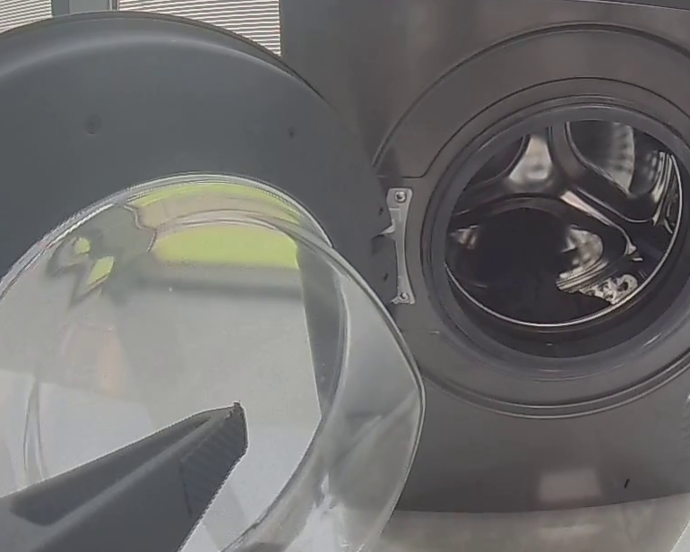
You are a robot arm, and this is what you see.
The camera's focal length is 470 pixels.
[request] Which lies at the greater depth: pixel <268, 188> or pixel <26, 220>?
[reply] pixel <268, 188>
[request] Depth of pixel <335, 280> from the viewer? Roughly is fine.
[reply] 311 mm
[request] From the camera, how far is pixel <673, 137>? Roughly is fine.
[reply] 354 mm
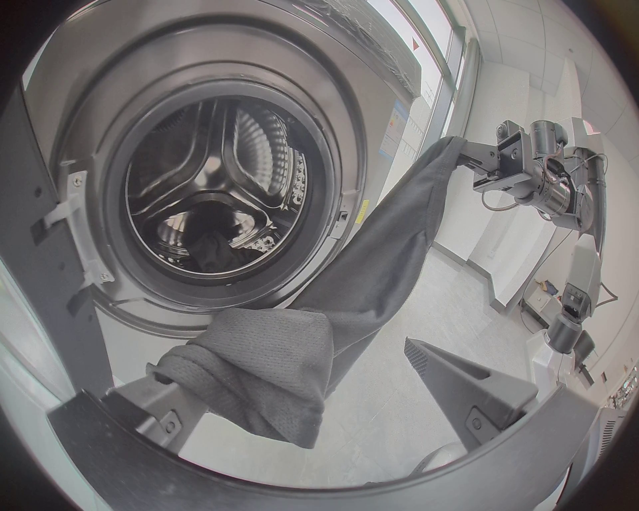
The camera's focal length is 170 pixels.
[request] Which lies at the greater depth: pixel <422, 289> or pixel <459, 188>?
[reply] pixel <459, 188>
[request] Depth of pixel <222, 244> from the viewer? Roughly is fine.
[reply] 374 mm
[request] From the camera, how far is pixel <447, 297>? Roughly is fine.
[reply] 1082 mm
